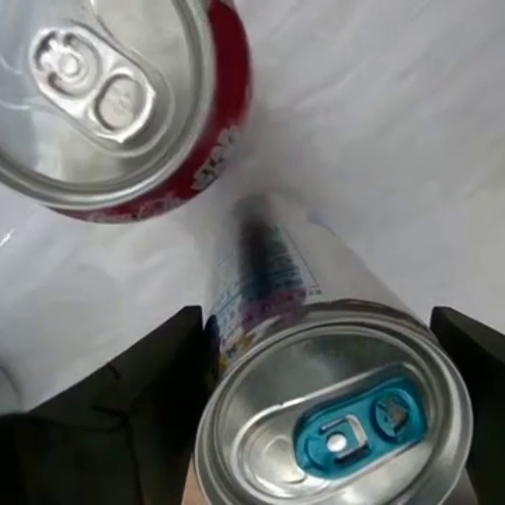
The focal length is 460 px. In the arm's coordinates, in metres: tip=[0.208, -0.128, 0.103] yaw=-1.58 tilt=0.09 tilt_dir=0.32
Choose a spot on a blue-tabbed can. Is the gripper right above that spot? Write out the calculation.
Blue-tabbed can: pixel (331, 411)
Going straight down, the gripper lands at: (328, 331)
Gap right in the picture ≈ -0.001 m
Gap up in the picture ≈ -0.001 m
Picture right, in the arm's axes = (cos(yaw), sin(yaw)) = (cos(-1.58), sin(-1.58)) = (-0.009, -1.000)
Picture up, in the arm's axes = (-sin(yaw), cos(yaw)) = (1.000, -0.009)
Move = gap right × picture right + gap up × picture up = -0.001 × (-0.009, -1.000) + (-0.001) × (1.000, -0.009) = (-0.001, 0.001) m
Target = tip + move = (0.208, -0.128) + (-0.001, 0.001) = (0.207, -0.127) m
Length of the move = √((-0.001)² + 0.001²) = 0.001 m
Lined up (within 0.02 m)? 0.001 < 0.02, so yes
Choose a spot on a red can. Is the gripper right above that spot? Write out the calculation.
Red can: pixel (89, 97)
Going straight down, the gripper lands at: (328, 331)
Gap right in the picture ≈ -0.046 m
Gap up in the picture ≈ 0.053 m
Picture right, in the arm's axes = (cos(yaw), sin(yaw)) = (cos(-1.58), sin(-1.58)) = (-0.009, -1.000)
Picture up, in the arm's axes = (-sin(yaw), cos(yaw)) = (1.000, -0.009)
Move = gap right × picture right + gap up × picture up = -0.046 × (-0.009, -1.000) + 0.053 × (1.000, -0.009) = (0.053, 0.046) m
Target = tip + move = (0.208, -0.128) + (0.053, 0.046) = (0.261, -0.082) m
Length of the move = √(0.053² + 0.046²) = 0.070 m
Lined up (within 0.02 m)? 0.070 ≥ 0.02, so no
